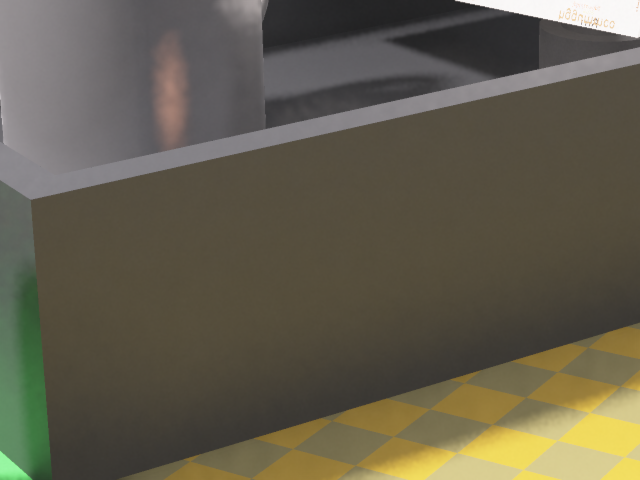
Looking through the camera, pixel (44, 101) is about 27.3 inches away.
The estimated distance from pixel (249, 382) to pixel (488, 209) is 3.1 inches.
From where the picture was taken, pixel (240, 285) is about 20.7 inches away.
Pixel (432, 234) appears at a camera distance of 21.8 inches.
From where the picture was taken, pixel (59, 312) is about 19.7 inches away.
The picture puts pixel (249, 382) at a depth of 21.1 inches.
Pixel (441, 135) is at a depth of 21.5 inches.
